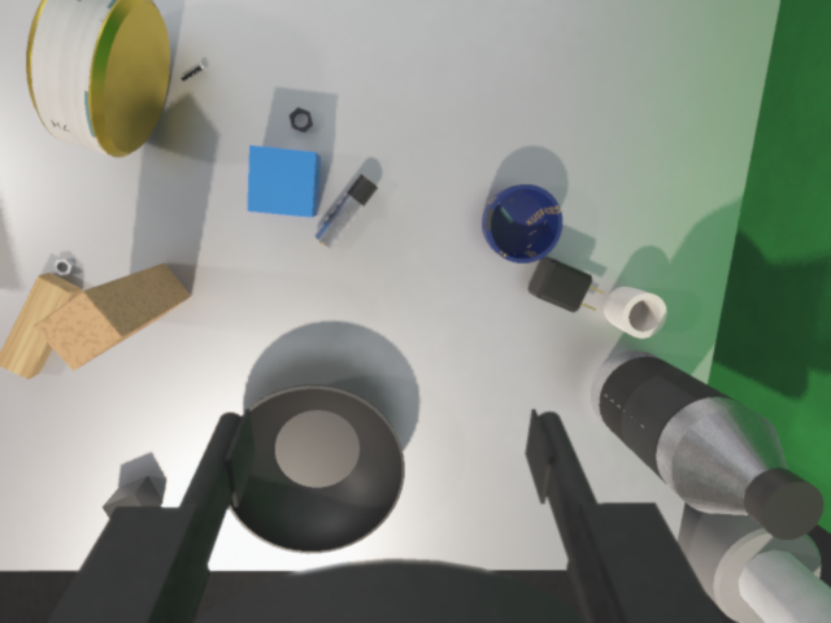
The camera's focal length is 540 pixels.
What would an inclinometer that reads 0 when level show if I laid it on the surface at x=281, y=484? 33 degrees
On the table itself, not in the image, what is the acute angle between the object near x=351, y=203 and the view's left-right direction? 51 degrees
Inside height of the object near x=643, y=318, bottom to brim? 1.0 inches
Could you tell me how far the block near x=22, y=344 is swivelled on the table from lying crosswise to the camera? 59 degrees
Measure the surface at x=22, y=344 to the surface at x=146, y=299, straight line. 4.4 inches
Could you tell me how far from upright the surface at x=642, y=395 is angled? 0 degrees
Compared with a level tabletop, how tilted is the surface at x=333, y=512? 40 degrees
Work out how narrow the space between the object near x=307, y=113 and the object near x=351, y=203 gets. 1.6 inches
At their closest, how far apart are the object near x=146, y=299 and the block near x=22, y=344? 1.1 inches
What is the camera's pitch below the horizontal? 77 degrees
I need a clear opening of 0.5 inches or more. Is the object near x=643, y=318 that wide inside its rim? Yes
